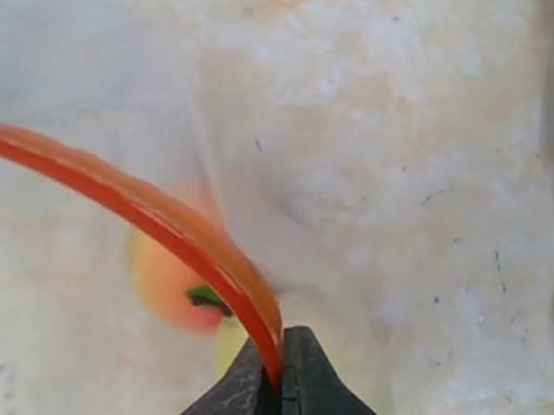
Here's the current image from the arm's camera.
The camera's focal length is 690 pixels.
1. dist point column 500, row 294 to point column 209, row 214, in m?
around 0.168 m
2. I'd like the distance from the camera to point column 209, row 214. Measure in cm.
around 39.1 cm
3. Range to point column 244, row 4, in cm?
around 41.6 cm
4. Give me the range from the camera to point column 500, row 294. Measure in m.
around 0.375 m
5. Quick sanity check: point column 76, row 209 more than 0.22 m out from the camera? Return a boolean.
true
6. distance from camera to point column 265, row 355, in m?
around 0.119 m
